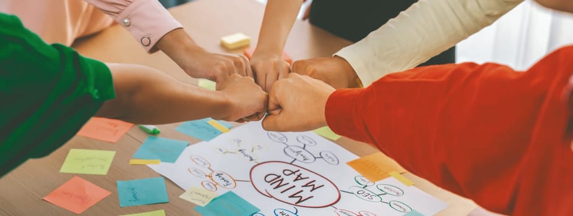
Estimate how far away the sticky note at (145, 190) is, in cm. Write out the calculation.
Edge pixels: (117, 194), (166, 189)
Actual span ≈ 7.7 cm
Span in pixels = sqrt((166 - 117)^2 + (194 - 189)^2) = 49 px
Focal length ≈ 600 px
Depth = focal length * actual span / span in pixels = 600 * 7.7 / 49 = 94.3 cm
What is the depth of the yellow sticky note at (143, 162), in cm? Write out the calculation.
Edge pixels: (129, 162), (160, 161)
Actual span ≈ 5.3 cm
Span in pixels = sqrt((160 - 129)^2 + (162 - 161)^2) = 31 px
Depth = focal length * actual span / span in pixels = 600 * 5.3 / 31 = 102.6 cm
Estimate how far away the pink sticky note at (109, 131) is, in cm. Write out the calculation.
Edge pixels: (77, 134), (133, 124)
Actual span ≈ 10.4 cm
Span in pixels = sqrt((133 - 77)^2 + (134 - 124)^2) = 57 px
Depth = focal length * actual span / span in pixels = 600 * 10.4 / 57 = 109.5 cm
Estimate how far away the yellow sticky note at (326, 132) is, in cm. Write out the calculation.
Edge pixels: (312, 131), (340, 137)
Actual span ≈ 5.3 cm
Span in pixels = sqrt((340 - 312)^2 + (137 - 131)^2) = 29 px
Depth = focal length * actual span / span in pixels = 600 * 5.3 / 29 = 109.7 cm
